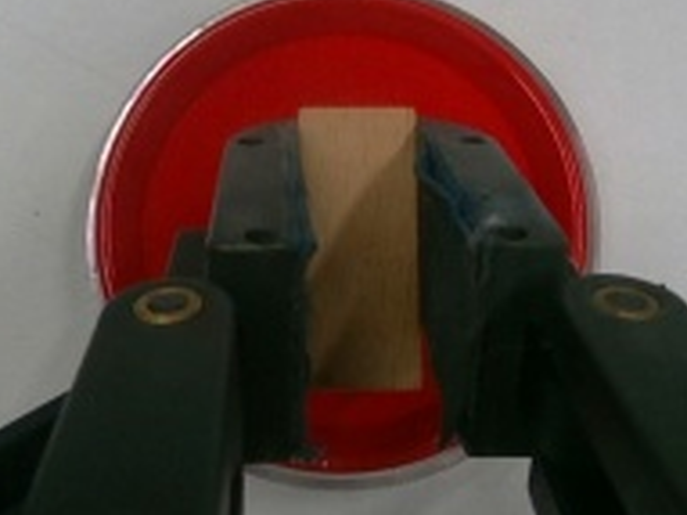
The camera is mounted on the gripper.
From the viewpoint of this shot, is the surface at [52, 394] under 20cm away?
Yes

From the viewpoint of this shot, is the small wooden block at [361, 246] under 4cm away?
No

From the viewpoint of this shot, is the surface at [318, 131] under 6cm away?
No

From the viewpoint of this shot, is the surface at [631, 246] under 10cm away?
No

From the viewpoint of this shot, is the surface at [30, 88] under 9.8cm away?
No

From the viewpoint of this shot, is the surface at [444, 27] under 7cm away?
No

